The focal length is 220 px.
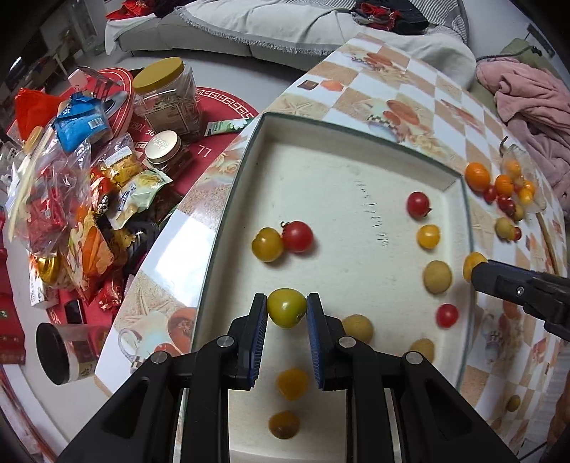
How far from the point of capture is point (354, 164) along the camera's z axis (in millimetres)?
193

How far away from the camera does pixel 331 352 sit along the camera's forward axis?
7.6cm

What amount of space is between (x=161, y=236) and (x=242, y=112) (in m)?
0.42

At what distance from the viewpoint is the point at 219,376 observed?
2.41 inches

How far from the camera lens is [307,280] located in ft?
0.52

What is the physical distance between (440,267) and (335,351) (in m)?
0.13

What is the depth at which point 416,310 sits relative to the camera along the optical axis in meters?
0.16

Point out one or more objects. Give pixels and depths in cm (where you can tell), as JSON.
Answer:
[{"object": "yellow-green tomato", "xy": [286, 307], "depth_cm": 11.1}, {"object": "red tomato", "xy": [298, 236], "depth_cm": 15.0}, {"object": "white tray", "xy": [356, 150], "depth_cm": 18.5}, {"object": "pink blanket", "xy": [527, 93]}]

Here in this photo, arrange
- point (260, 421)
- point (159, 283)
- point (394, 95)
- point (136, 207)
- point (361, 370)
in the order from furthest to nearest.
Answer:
point (136, 207), point (394, 95), point (159, 283), point (260, 421), point (361, 370)

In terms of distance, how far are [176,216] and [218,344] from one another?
0.14 metres

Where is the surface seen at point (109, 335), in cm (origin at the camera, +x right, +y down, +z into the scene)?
(-16.1, 8.4, 13.8)

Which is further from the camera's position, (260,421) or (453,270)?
(453,270)

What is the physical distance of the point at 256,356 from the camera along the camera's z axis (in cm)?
7.8

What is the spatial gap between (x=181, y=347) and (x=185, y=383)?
0.10 metres

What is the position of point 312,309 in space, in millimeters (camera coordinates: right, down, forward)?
(13, 32, 104)

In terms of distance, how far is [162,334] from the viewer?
0.14 metres

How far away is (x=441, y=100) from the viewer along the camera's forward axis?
259 mm

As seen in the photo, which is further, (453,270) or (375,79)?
(375,79)
